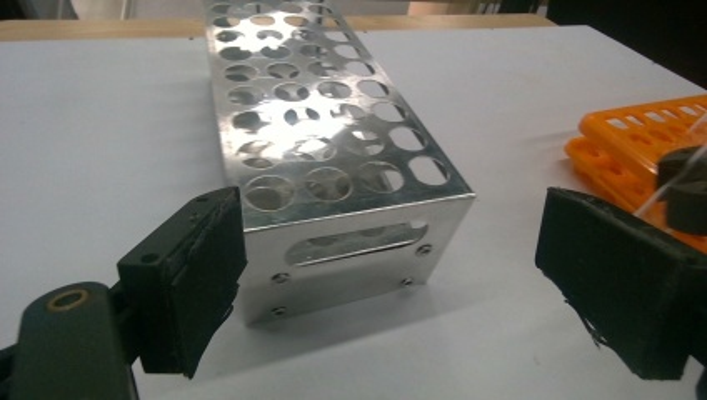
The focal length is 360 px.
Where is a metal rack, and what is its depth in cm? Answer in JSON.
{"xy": [334, 150], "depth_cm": 16.2}
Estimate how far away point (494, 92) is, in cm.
38.2
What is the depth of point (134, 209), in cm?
21.6
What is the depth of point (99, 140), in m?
0.253
